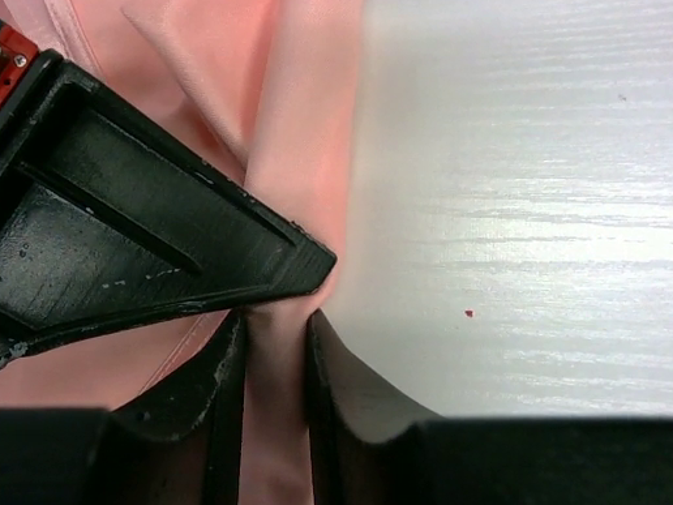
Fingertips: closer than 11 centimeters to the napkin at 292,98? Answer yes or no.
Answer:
yes
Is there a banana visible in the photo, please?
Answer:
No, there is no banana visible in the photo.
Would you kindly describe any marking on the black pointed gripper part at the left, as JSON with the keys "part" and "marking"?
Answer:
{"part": "black pointed gripper part", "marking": "scuffs and scratches"}
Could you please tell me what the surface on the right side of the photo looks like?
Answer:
A pale, whitish wood-grain surface
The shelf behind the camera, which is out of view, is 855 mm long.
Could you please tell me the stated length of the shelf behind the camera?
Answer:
855 mm
